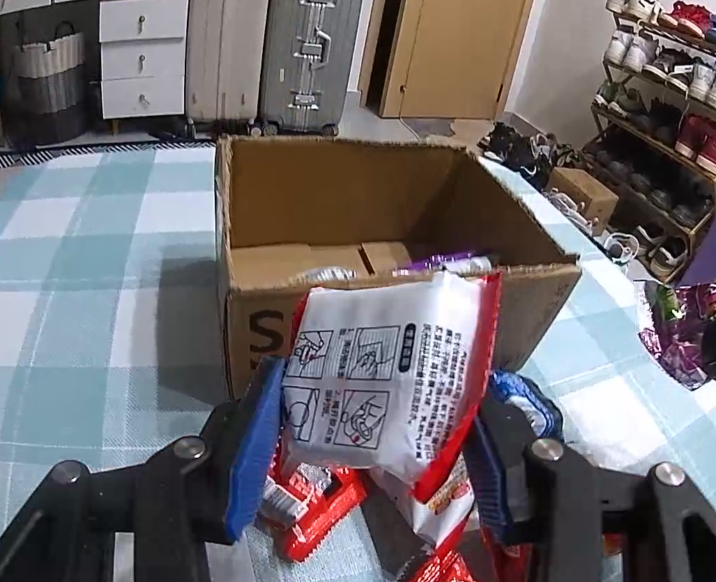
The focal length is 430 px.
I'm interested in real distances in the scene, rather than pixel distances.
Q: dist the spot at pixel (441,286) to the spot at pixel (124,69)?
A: My estimate is 187.5 cm.
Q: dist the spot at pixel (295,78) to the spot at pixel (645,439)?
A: My estimate is 174.9 cm.
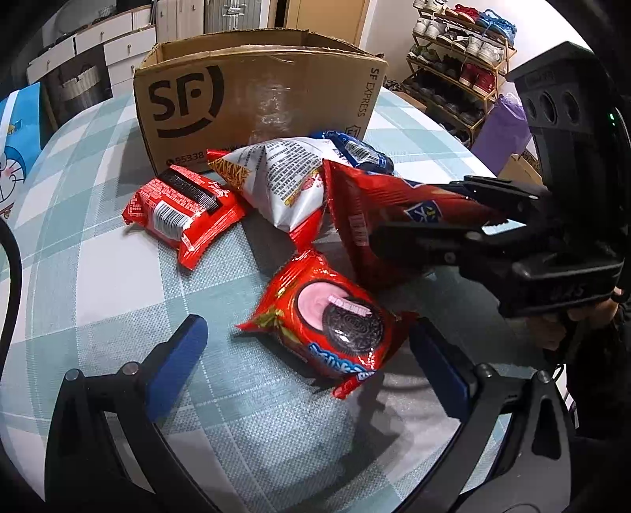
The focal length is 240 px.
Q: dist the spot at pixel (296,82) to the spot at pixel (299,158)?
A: My estimate is 8.3 cm.
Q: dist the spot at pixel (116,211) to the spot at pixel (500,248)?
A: My estimate is 24.5 cm.
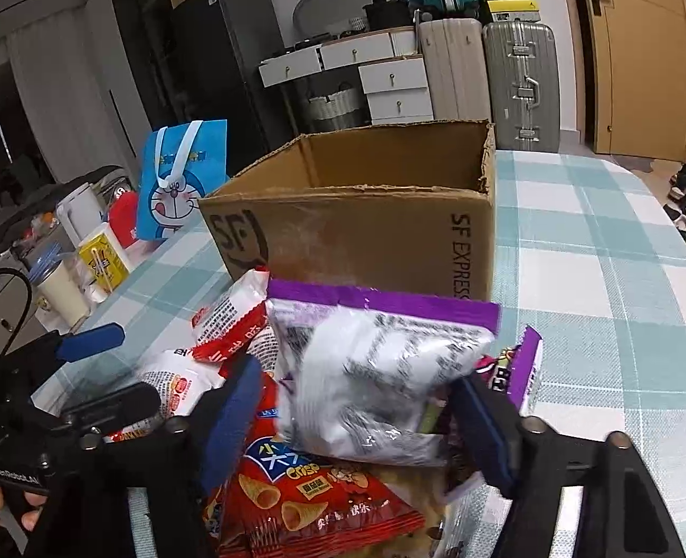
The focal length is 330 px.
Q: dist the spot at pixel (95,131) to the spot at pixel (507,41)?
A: My estimate is 356.2 cm.
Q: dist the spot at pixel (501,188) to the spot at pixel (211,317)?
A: My estimate is 34.8 cm.
